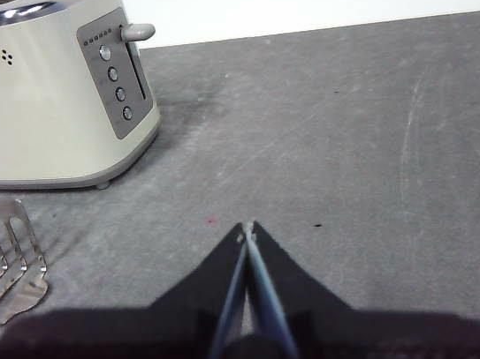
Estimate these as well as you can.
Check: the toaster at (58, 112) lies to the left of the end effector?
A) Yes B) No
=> A
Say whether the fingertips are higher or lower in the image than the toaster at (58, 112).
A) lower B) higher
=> A
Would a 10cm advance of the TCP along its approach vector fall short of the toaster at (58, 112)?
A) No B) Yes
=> B
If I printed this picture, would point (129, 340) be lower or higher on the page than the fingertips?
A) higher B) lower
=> B
